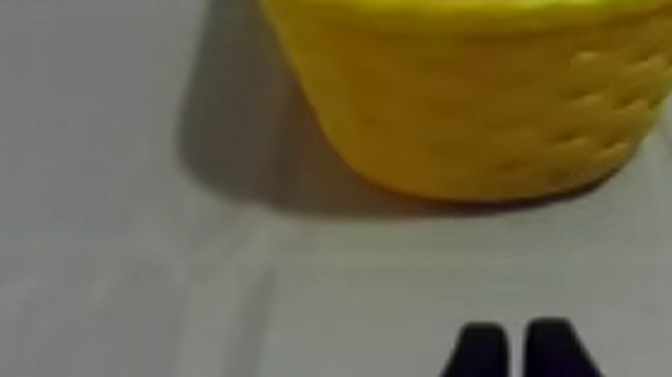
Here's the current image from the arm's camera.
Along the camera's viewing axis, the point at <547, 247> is 0.36 m out.
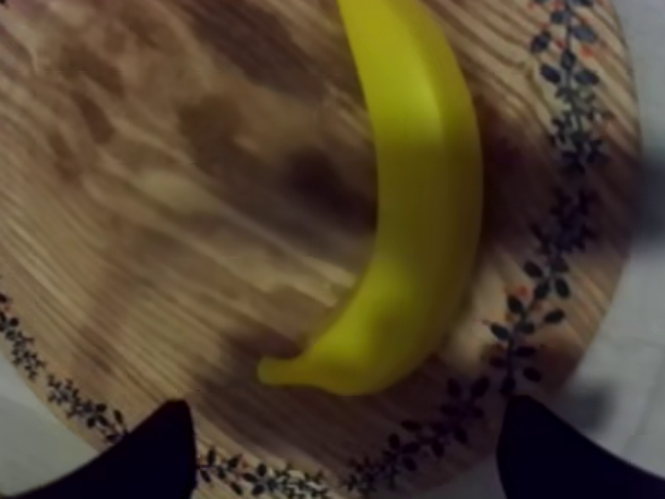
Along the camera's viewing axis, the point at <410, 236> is 0.16 m out.
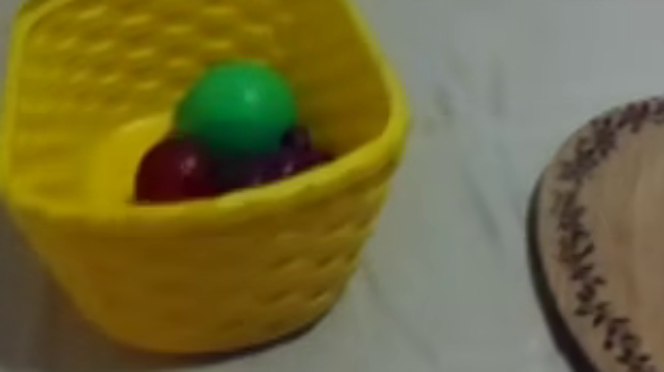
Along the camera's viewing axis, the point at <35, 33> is 0.43 m out.
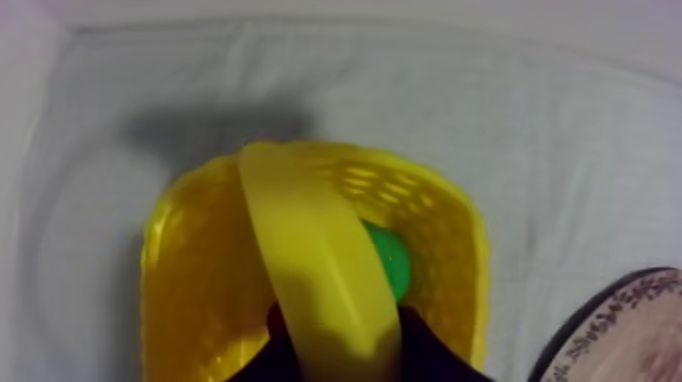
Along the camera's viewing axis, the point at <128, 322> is 0.30 m out.
